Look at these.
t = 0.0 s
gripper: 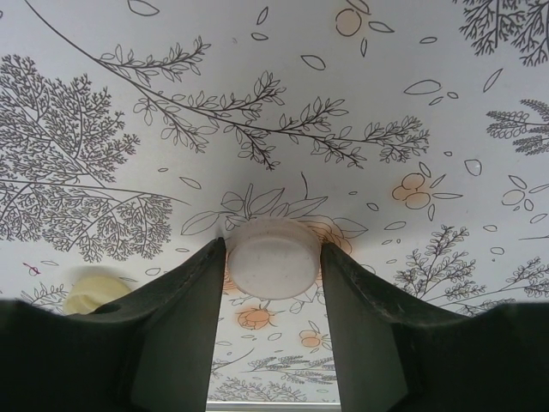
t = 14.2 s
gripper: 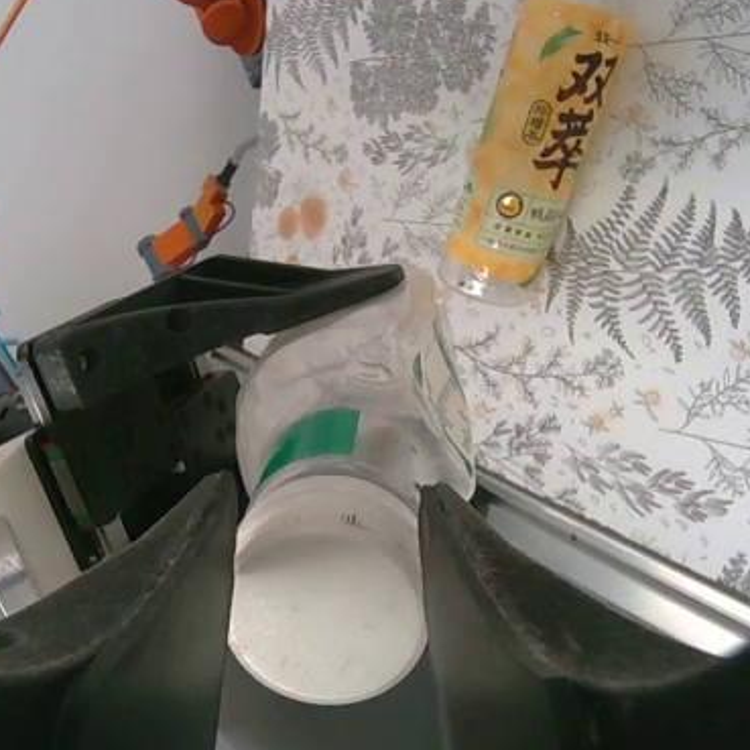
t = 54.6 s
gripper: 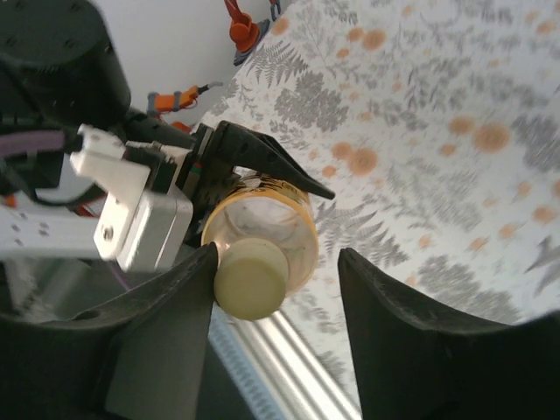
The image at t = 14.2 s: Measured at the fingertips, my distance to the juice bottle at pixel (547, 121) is fourteen inches.
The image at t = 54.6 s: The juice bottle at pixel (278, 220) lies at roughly seven inches from the camera.
